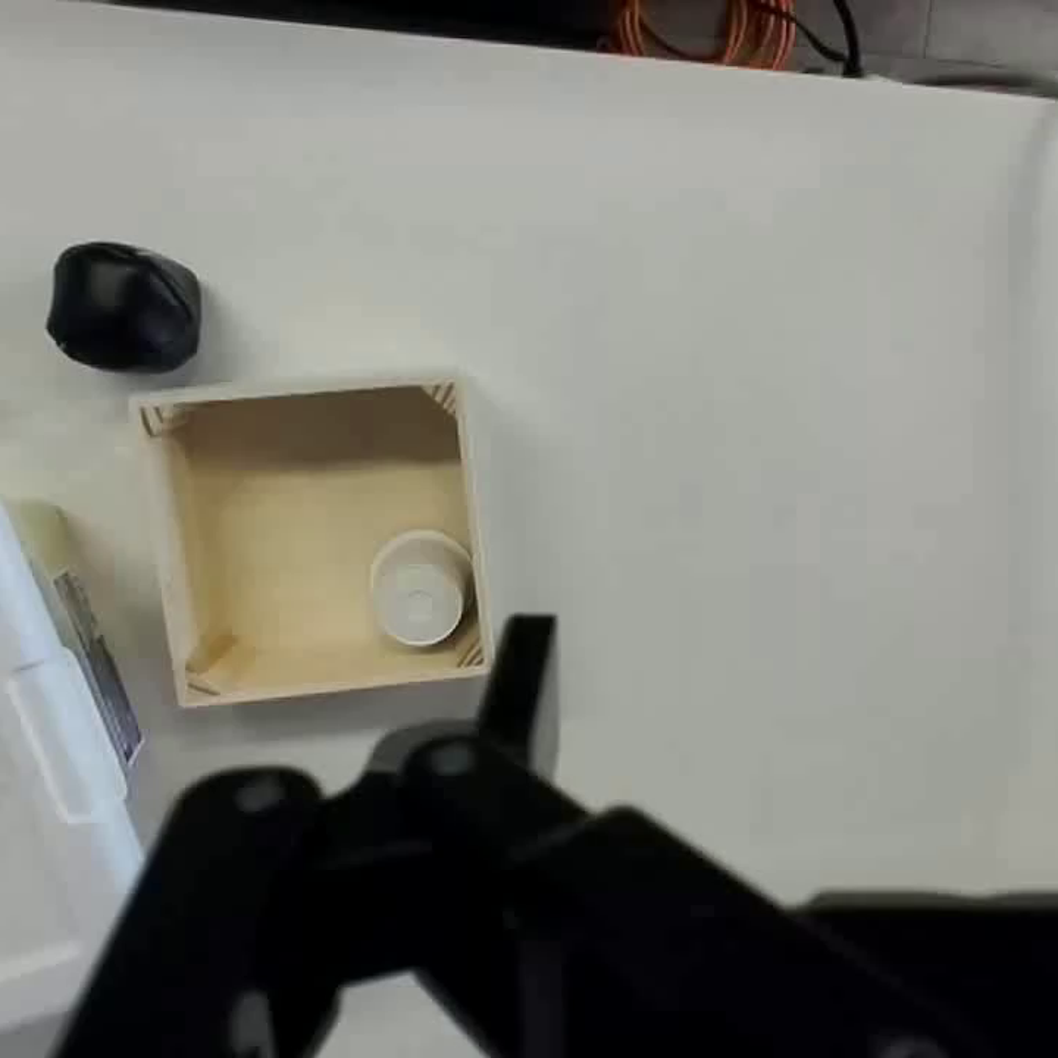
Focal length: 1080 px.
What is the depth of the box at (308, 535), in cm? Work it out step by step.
Physical span ≈ 14.1 cm
Opposite edges: (157, 551), (475, 519)
Span in pixels = √((475 - 157)² + (551 - 519)²) = 320 px
Distance = focal length · physical span / span in pixels = 1080 · 14.1 / 320 = 47.6 cm
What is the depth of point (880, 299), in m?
0.532
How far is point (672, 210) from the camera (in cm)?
50.7
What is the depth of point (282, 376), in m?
0.495
